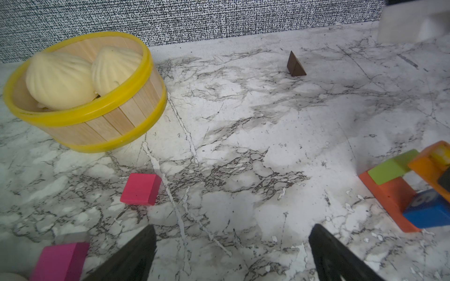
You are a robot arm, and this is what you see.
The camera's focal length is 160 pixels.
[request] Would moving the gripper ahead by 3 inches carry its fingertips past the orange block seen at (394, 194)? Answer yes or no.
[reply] Yes.
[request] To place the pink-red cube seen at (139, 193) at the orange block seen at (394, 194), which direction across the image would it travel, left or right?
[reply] Right.
